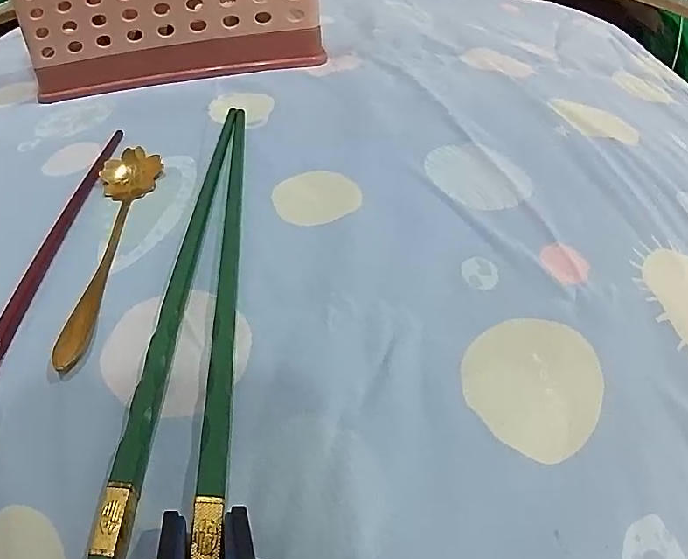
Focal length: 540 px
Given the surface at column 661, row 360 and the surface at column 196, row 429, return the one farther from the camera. the surface at column 661, row 360
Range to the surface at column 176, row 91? 29.0 centimeters
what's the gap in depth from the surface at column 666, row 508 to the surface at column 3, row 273 5.9 centimeters
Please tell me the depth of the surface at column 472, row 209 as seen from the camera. 20.4 centimeters
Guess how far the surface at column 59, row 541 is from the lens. 10.7 centimeters
